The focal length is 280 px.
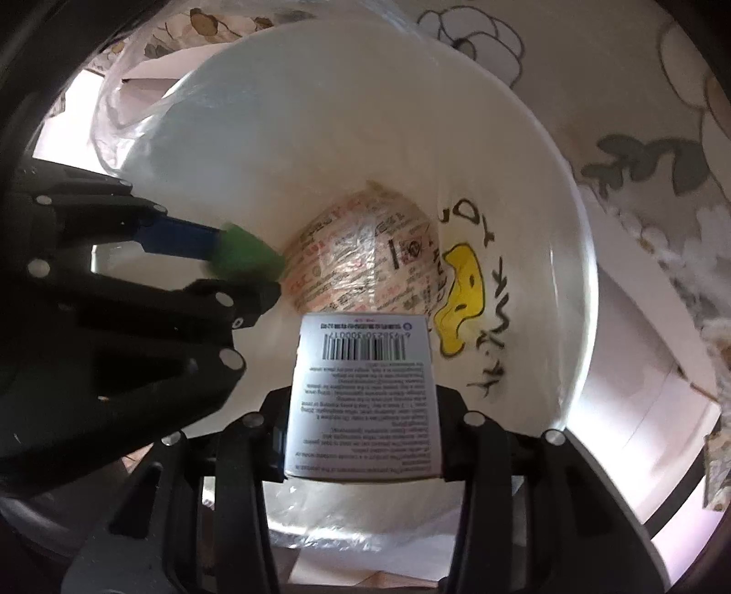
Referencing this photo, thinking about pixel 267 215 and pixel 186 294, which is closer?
pixel 186 294

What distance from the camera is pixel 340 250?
365 mm

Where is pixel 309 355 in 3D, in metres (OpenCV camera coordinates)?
(-0.017, 0.018, 0.087)

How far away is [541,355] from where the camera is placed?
0.334 ft

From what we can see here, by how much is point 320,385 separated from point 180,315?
45 millimetres

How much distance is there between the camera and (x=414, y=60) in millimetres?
73

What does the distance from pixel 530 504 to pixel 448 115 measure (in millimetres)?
147

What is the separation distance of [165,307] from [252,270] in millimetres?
58

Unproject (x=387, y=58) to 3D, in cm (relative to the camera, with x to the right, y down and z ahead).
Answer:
(0.9, -9.0, 7.6)

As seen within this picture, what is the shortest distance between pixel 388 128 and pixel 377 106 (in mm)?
25

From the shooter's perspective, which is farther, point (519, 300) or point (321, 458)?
point (519, 300)

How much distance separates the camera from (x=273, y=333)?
29.0cm

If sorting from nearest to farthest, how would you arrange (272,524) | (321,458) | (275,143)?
(321,458) < (272,524) < (275,143)

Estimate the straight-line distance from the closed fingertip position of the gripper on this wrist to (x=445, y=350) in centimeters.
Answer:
11.4

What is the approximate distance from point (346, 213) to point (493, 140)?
0.278 metres

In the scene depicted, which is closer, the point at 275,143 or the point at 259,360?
the point at 275,143

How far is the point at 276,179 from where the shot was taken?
8.00 inches

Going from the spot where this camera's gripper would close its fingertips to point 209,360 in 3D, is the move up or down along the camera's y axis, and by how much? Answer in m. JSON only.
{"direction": "up", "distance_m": 0.022}

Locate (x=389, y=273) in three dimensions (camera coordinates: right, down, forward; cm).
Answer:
(3.4, -3.4, 35.9)

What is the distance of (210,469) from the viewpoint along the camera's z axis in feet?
0.201

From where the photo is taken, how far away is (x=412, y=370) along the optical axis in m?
0.082

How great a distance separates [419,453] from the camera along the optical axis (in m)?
0.065

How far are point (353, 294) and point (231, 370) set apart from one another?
1.014 ft

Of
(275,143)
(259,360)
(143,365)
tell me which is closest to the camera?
(143,365)

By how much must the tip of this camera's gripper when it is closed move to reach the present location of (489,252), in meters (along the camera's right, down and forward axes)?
(0.081, -0.067, 0.038)

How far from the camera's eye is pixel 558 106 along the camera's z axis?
61mm

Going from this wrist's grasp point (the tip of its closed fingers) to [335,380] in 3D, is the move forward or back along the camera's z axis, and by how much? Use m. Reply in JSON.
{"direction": "back", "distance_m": 0.048}
